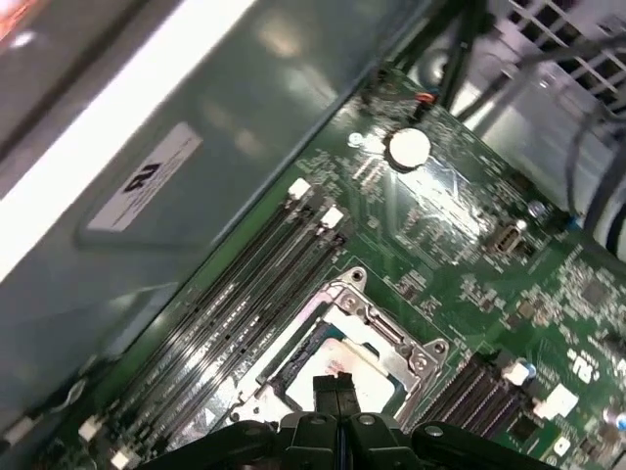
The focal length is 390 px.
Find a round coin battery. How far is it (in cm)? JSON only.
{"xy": [408, 146], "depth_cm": 19.5}
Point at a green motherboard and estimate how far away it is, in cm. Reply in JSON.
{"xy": [460, 236], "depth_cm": 20.0}
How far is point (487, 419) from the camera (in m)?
0.192
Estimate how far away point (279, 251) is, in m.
0.195
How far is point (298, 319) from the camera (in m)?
0.195
